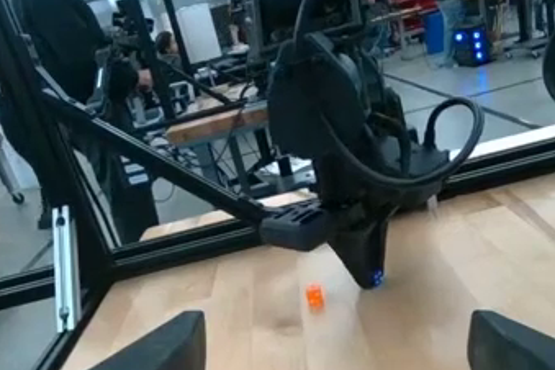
> how far ahead along the gripper direction is the tiny orange die seen at x=313, y=297
In mm, please. A rough figure will do.
339
